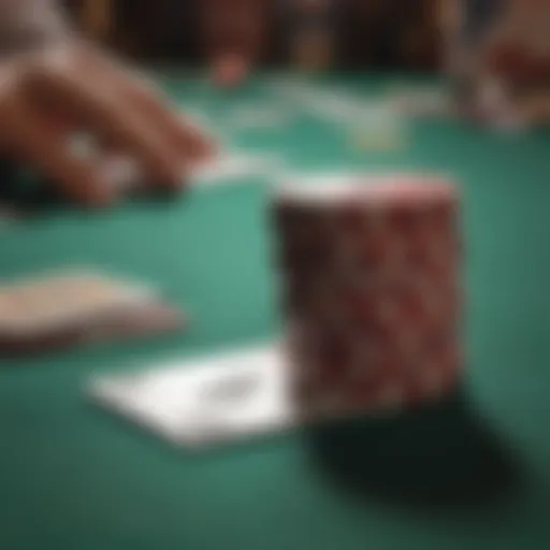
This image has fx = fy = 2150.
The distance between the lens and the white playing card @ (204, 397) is 47.8 cm.
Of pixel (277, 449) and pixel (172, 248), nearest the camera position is pixel (277, 449).
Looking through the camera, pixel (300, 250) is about 47.4 cm away.
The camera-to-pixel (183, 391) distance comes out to 48.3 cm.
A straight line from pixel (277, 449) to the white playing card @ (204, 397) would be 3.3 cm long.
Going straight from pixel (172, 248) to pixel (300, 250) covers 17.6 cm.
